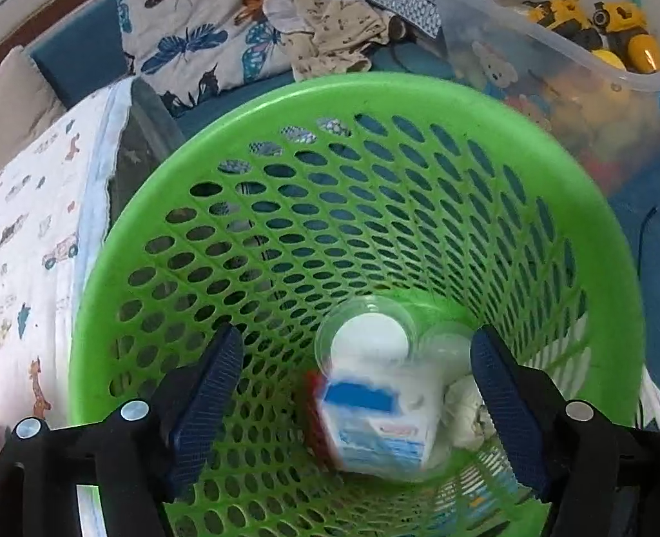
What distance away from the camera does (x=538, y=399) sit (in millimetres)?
78

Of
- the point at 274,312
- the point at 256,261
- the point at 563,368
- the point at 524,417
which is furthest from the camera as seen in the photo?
the point at 274,312

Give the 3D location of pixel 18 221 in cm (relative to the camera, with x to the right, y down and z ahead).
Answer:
(-34.0, -4.0, 33.1)

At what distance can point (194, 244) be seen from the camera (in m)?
0.253

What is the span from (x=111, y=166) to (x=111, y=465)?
32.6cm

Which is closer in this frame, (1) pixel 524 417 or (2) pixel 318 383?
(1) pixel 524 417

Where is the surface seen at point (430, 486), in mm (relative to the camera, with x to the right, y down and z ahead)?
(76, 175, 275)

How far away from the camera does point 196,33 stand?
865 mm

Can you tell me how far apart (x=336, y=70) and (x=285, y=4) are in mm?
268

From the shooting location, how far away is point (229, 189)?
0.248 meters

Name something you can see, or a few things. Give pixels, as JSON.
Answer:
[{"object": "green mesh basket", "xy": [605, 224]}]

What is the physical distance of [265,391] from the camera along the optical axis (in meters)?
0.326

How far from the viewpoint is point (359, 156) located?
0.247 meters

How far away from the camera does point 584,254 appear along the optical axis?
0.126m

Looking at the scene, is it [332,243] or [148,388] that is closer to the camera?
[148,388]

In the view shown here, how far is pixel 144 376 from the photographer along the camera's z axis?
0.215 meters

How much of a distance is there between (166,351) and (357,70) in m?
0.719

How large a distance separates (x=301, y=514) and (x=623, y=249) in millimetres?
228
